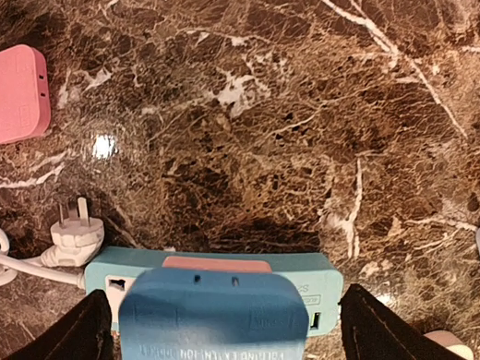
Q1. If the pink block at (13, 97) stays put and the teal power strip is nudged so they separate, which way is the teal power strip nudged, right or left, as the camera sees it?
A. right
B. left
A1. A. right

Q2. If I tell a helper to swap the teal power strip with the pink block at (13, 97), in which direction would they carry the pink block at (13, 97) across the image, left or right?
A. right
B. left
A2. A. right

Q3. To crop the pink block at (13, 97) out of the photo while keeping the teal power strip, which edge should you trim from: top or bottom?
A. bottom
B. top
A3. B. top

